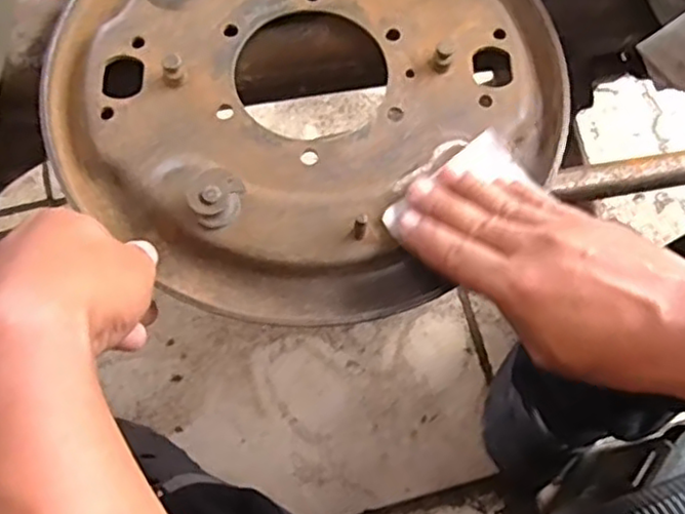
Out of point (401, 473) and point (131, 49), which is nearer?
point (131, 49)

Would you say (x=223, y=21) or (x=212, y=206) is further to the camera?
(x=223, y=21)

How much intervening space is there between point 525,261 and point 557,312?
0.092 feet

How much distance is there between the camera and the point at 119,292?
0.290 metres

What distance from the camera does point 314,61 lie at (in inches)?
18.65

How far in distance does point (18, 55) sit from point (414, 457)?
1.620ft

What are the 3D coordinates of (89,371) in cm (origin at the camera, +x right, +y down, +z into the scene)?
(-8.8, 4.0, 25.0)

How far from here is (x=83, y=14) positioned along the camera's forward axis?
44.1cm

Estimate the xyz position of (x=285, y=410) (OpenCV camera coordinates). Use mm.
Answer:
(-57, 155, 712)

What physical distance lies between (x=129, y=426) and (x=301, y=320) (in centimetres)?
39.8

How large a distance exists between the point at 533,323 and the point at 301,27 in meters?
0.261

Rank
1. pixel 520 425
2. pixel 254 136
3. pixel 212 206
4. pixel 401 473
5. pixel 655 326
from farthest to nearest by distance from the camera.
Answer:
pixel 401 473, pixel 520 425, pixel 254 136, pixel 212 206, pixel 655 326

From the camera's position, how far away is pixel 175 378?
72.0 cm

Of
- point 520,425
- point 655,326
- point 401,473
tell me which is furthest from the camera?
point 401,473

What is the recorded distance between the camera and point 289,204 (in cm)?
38.3

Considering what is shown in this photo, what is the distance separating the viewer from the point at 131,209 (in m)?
0.396

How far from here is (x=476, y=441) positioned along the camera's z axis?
2.308 ft

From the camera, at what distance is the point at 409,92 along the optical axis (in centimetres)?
41.8

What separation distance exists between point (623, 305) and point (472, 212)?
0.314 ft

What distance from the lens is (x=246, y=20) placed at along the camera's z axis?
0.432 meters

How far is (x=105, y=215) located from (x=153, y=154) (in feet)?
0.143

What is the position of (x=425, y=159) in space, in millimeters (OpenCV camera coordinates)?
(48, -56, 400)

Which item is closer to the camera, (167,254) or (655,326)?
(655,326)
